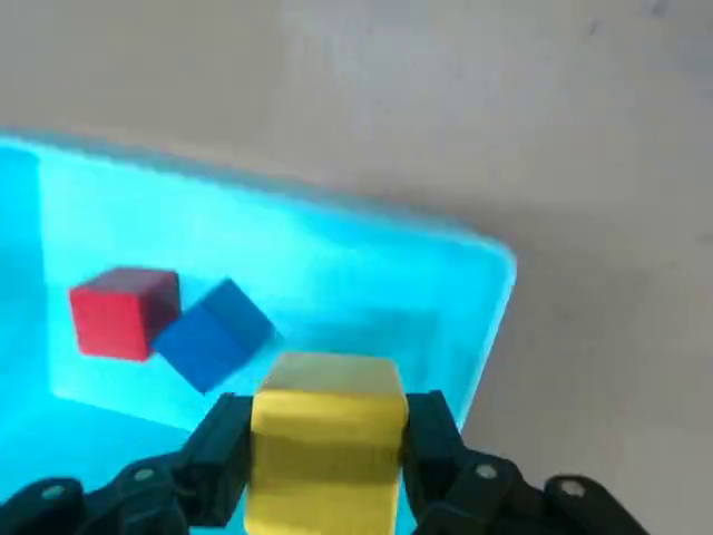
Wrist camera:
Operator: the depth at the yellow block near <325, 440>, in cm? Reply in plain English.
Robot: Looks like 12.4 centimetres.
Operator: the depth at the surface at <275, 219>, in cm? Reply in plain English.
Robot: Looks like 29.3 centimetres.
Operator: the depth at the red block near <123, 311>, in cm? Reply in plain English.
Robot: Looks like 26.9 centimetres.
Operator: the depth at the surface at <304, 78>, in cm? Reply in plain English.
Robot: Looks like 26.5 centimetres.
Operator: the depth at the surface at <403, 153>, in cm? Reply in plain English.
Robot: Looks like 27.2 centimetres.
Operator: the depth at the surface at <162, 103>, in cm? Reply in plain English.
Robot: Looks like 28.0 centimetres.
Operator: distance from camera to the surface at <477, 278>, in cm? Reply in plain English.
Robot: Around 23.4 centimetres.
